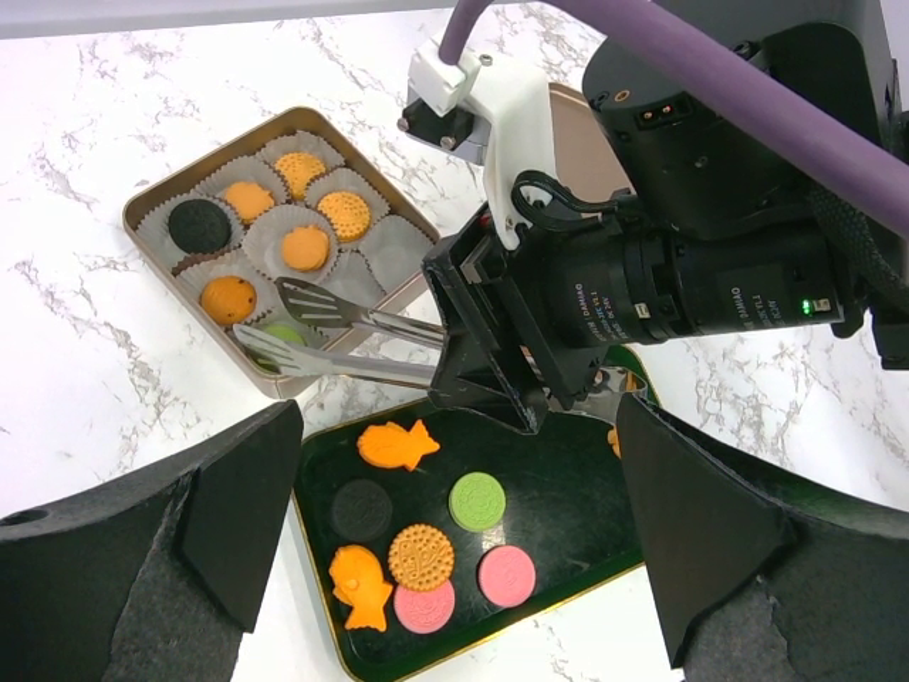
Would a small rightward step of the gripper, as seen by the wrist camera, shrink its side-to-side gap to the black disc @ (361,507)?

no

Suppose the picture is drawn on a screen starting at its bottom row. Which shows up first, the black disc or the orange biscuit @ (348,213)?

the black disc

